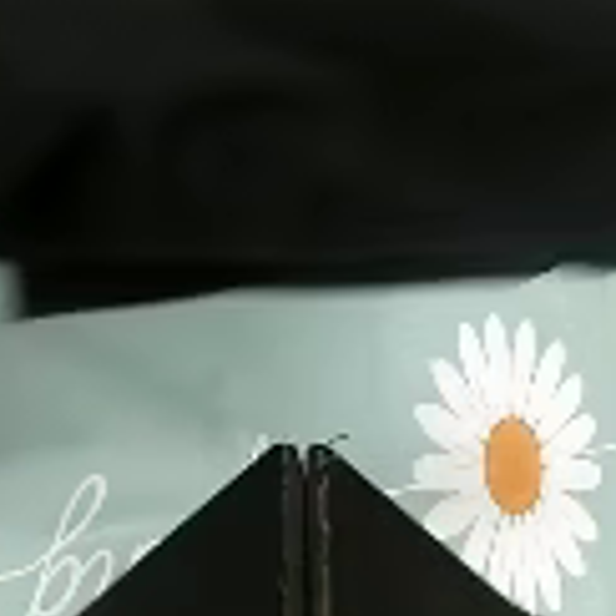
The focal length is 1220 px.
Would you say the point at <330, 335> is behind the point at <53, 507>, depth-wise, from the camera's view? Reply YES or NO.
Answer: YES
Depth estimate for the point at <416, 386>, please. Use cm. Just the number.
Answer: 43.8
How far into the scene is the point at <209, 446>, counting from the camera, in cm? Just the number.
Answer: 37.2
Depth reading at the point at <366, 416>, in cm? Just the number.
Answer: 41.9
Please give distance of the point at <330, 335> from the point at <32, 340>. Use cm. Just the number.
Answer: 11.4
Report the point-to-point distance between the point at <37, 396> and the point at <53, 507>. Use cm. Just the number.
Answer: 3.1
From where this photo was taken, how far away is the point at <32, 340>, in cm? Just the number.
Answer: 33.5
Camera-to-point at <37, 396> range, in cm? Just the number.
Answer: 33.4
